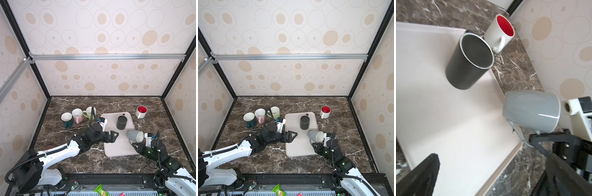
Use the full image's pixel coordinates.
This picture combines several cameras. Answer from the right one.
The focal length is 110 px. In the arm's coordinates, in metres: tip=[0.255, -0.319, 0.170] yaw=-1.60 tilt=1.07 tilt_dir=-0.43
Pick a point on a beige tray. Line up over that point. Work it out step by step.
Beige tray: at (413, 88)
Going straight down, the gripper lands at: (441, 160)
Error right in the image ≈ -0.079 m
Error up in the image ≈ 0.119 m
Image right, in the arm's axes = (cos(yaw), sin(yaw)) = (cos(-1.60), sin(-1.60)) = (-0.029, -1.000)
Image up, in the arm's axes = (-sin(yaw), cos(yaw)) = (1.000, -0.029)
Move = error right · image right + error up · image up = -0.079 · (-0.029, -1.000) + 0.119 · (1.000, -0.029) = (0.121, 0.076) m
Goal = tip + move = (0.255, -0.319) + (0.121, 0.076) = (0.376, -0.243) m
Length of the move = √(0.121² + 0.076²) = 0.143 m
Lined up before moving (within 0.02 m)? 0.143 ≥ 0.02, so no
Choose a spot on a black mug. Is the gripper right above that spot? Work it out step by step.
Black mug: at (469, 62)
Going straight down, the gripper lands at: (441, 160)
Error right in the image ≈ -0.006 m (measured in the arm's xy plane; from this camera angle, the point appears right of the landing spot)
Error up in the image ≈ 0.148 m
Image right, in the arm's axes = (cos(yaw), sin(yaw)) = (cos(-1.60), sin(-1.60)) = (-0.029, -1.000)
Image up, in the arm's axes = (-sin(yaw), cos(yaw)) = (1.000, -0.029)
Move = error right · image right + error up · image up = -0.006 · (-0.029, -1.000) + 0.148 · (1.000, -0.029) = (0.148, 0.002) m
Goal = tip + move = (0.255, -0.319) + (0.148, 0.002) = (0.403, -0.317) m
Length of the move = √(0.148² + 0.002²) = 0.148 m
Lined up (within 0.02 m)? 0.148 ≥ 0.02, so no
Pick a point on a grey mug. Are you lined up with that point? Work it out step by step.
Grey mug: at (532, 110)
Going straight down, the gripper lands at: (441, 160)
Error right in the image ≈ 0.112 m
Error up in the image ≈ 0.076 m
Image right, in the arm's axes = (cos(yaw), sin(yaw)) = (cos(-1.60), sin(-1.60)) = (-0.029, -1.000)
Image up, in the arm's axes = (-sin(yaw), cos(yaw)) = (1.000, -0.029)
Move = error right · image right + error up · image up = 0.112 · (-0.029, -1.000) + 0.076 · (1.000, -0.029) = (0.073, -0.114) m
Goal = tip + move = (0.255, -0.319) + (0.073, -0.114) = (0.328, -0.433) m
Length of the move = √(0.073² + (-0.114)²) = 0.135 m
Lined up (within 0.02 m)? 0.135 ≥ 0.02, so no
